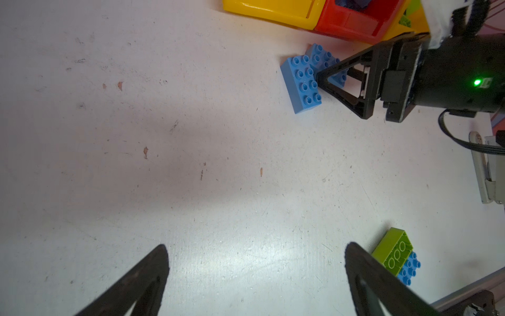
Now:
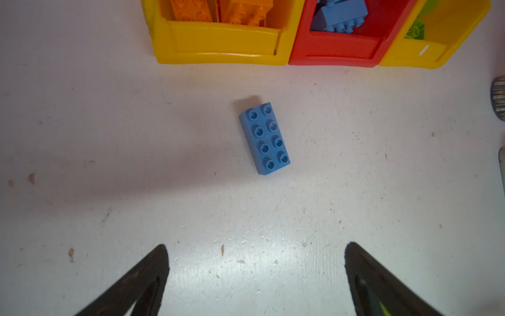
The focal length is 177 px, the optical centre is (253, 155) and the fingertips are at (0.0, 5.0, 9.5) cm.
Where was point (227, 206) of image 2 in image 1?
[265, 137]
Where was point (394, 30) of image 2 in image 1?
[393, 14]
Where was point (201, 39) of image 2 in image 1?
out of view
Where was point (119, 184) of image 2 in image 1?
[185, 103]
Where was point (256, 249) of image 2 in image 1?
[286, 177]
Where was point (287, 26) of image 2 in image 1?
out of view
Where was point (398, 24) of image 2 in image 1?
[395, 10]
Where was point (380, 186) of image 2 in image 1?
[380, 144]
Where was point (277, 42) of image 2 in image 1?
[310, 6]
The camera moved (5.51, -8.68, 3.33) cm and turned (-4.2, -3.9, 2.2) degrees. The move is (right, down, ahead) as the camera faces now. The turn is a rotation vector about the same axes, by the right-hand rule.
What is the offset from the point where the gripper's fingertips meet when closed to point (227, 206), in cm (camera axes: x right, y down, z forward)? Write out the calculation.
In image 1: (265, 137)
Lens distortion: small
Corrected for the turn = (265, 137) rotated by (4.2, 3.9, -2.2) degrees = (276, 123)
Shift in y = 123 - 206 = -83 px
Pixels from centre = 123 - 155 = -32 px
Depth = (focal length * move down - pixels from centre * move ahead) / shift = (177 * (-8.68) - (-32) * 3.33) / (-83) = (-1536.36 - (-106.56)) / (-83) = -1429.8 / (-83) = 17.2 cm
Right of the camera ≈ -2.5 cm
Down from the camera ≈ 4.7 cm
From the fingertips = (right, down, depth) - fingertips = (-2.5, 4.7, 17.2) - (0.0, 5.0, 9.5) = (-2.5, -0.3, 7.7) cm
Between the fingers? no
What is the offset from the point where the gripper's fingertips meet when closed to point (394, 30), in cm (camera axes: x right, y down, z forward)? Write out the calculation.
In image 1: (393, 14)
Lens distortion: small, but non-square pixels can throw off triangulation
Depth ≈ 18.6 cm
Right of the camera ≈ 14.8 cm
Down from the camera ≈ -12.4 cm
From the fingertips = (right, down, depth) - fingertips = (14.8, -12.4, 18.6) - (0.0, 5.0, 9.5) = (14.8, -17.4, 9.1) cm
Between the fingers? no
